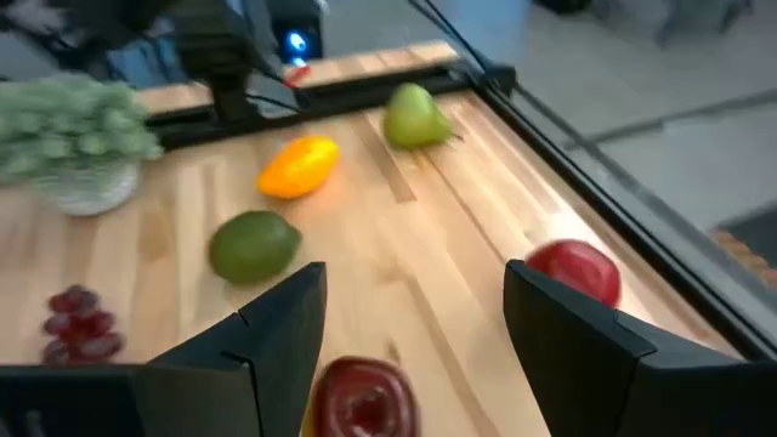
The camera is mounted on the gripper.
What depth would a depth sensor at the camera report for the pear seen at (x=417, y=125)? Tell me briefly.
49.4 centimeters or so.
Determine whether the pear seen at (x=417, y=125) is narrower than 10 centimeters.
Yep
